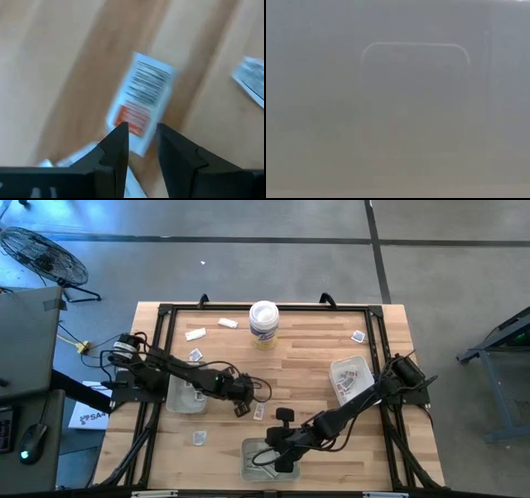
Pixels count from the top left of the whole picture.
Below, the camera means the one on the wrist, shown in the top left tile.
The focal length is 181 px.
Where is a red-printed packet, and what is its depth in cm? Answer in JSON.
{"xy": [140, 101], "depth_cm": 12.2}
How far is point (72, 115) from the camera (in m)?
0.126
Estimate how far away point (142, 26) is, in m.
0.126
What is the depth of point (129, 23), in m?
0.127
